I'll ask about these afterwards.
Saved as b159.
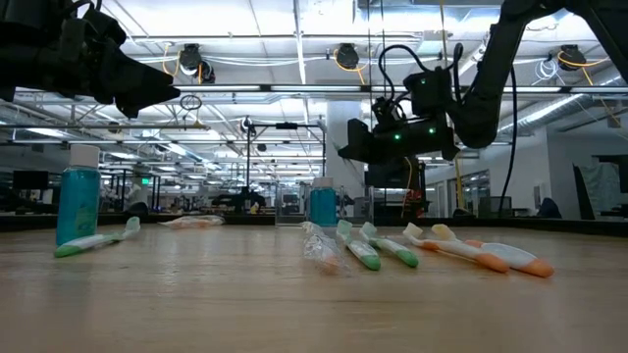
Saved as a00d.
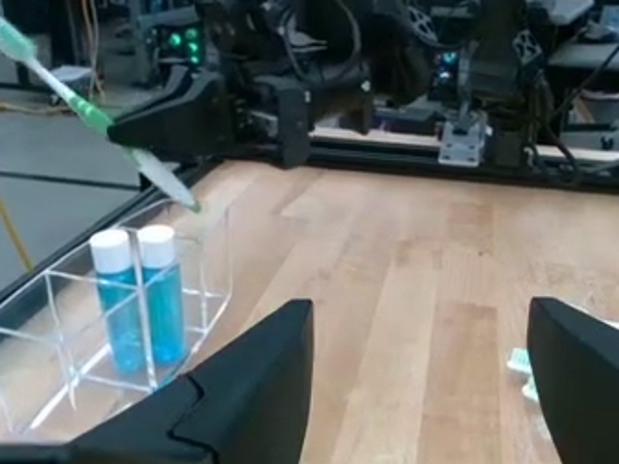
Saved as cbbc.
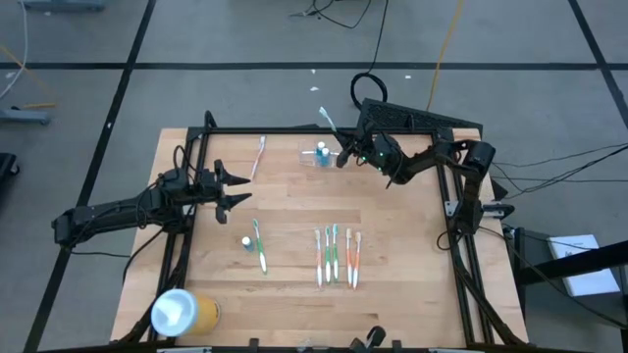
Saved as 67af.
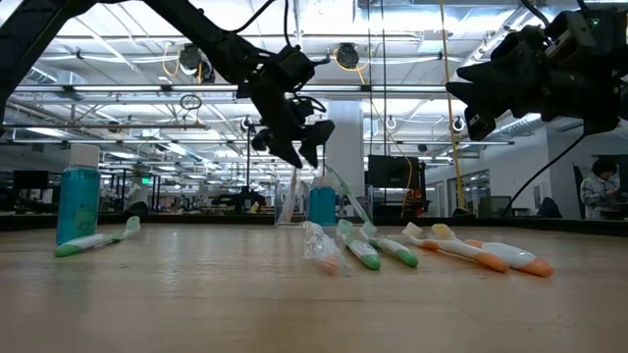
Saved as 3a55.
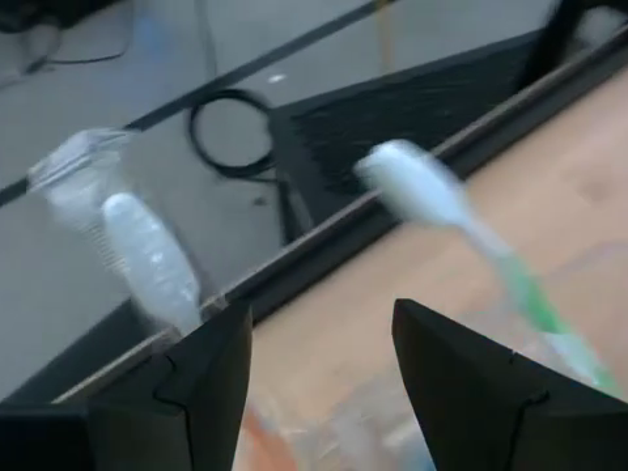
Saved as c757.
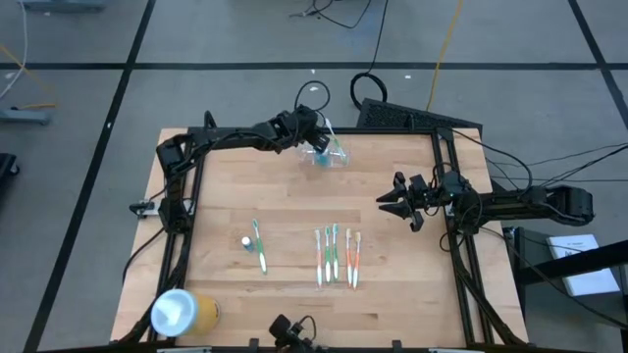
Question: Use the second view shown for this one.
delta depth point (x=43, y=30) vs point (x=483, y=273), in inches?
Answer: My estimate is 145.0 inches.

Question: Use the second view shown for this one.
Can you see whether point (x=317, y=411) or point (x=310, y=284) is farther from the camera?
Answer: The more distant is point (x=310, y=284).

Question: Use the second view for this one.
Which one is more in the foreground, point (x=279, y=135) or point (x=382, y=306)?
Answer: Going with point (x=279, y=135).

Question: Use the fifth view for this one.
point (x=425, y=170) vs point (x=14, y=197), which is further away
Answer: Point (x=14, y=197) is further.

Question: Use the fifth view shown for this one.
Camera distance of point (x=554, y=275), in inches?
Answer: Roughly 9.5 inches from the viewpoint.

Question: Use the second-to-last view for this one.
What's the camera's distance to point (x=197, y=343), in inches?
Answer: The camera is 3.0 inches from point (x=197, y=343).

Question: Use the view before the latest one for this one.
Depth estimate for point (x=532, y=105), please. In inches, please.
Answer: 11.4 inches from the camera.

